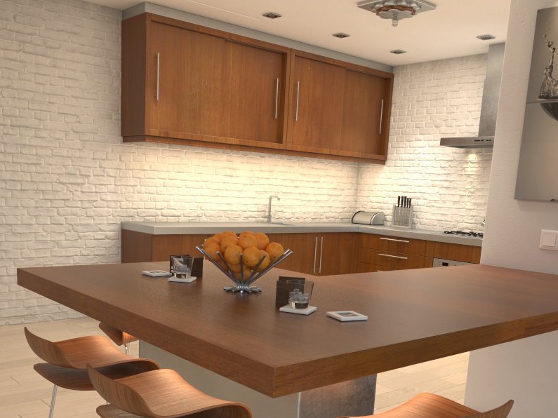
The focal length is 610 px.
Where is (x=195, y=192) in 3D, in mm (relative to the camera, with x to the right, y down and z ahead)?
(-870, -164, 6467)

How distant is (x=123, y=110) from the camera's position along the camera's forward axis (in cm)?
584

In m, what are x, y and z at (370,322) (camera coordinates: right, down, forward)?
(0.28, 0.35, 1.84)

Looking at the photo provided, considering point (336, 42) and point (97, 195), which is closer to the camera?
point (97, 195)

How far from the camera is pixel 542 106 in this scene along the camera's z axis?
3.45 meters

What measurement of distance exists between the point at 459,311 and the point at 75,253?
170 inches

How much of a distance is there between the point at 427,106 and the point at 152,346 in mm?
5589

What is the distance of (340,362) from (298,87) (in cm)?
550

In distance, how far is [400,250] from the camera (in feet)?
22.3

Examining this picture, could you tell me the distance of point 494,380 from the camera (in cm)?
359

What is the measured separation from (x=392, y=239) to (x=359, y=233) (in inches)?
20.9

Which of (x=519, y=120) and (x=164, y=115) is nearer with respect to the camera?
(x=519, y=120)

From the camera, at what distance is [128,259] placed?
229 inches

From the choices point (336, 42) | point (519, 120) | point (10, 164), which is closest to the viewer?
point (519, 120)

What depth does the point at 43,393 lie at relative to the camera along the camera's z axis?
11.8ft

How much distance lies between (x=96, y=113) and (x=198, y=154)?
1154 millimetres

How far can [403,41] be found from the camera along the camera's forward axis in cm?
647

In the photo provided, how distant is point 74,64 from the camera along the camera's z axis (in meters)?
5.58

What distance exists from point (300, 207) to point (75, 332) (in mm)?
3265

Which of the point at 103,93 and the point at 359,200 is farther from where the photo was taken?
the point at 359,200

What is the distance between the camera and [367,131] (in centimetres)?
759

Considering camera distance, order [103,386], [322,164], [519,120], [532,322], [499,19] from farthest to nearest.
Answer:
[322,164] > [499,19] > [519,120] > [532,322] > [103,386]

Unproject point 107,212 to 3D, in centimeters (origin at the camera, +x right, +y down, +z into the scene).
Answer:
(-162, 3, 583)
